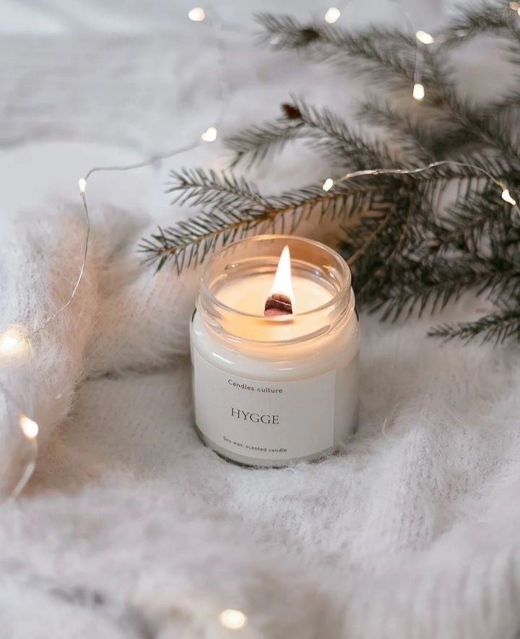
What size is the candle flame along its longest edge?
About 0.024 m.
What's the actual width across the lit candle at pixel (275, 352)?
About 0.069 m.
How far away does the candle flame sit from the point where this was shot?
About 0.582 m.
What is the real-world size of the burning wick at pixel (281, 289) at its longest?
About 0.029 m.
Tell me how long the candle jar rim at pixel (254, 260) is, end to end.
About 0.064 m.
